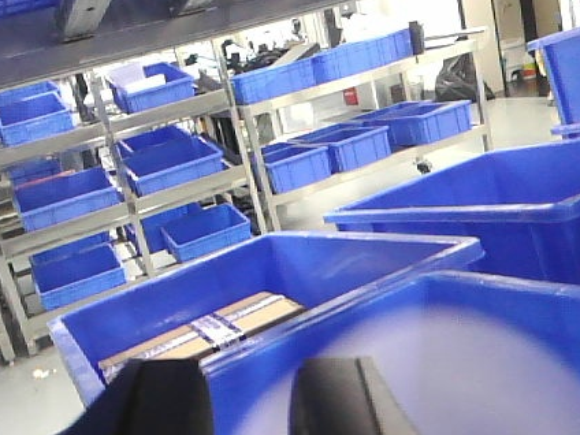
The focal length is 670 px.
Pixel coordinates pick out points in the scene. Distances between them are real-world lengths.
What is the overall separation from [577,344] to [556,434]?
7.7cm

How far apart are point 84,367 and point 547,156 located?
754mm

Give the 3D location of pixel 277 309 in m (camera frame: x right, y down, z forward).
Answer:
(-0.017, 0.118, 0.865)

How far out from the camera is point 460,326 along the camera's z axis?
1.652 feet

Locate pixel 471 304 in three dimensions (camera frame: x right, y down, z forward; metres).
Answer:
(0.128, 0.062, 0.494)

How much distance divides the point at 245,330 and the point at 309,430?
749mm

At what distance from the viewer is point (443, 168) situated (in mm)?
1113

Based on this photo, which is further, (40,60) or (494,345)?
(40,60)

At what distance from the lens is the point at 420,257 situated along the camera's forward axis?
0.66 metres

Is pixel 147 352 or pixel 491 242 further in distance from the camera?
pixel 147 352

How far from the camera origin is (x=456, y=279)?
505 mm

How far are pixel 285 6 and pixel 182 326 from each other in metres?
0.47

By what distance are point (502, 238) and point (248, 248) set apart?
0.41 metres

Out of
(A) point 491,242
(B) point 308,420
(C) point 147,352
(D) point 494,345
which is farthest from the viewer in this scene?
(C) point 147,352

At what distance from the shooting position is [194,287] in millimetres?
967

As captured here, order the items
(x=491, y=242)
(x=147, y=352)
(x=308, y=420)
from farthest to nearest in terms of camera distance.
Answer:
1. (x=147, y=352)
2. (x=491, y=242)
3. (x=308, y=420)

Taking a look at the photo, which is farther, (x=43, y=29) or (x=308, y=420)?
(x=43, y=29)

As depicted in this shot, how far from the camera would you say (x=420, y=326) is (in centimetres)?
53.4

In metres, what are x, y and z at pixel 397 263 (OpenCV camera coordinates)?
(0.109, 0.047, 0.699)

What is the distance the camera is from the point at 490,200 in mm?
1145

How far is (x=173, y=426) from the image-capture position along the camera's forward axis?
0.09m

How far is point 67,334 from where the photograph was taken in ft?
2.52

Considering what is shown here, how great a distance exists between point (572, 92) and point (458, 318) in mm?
825
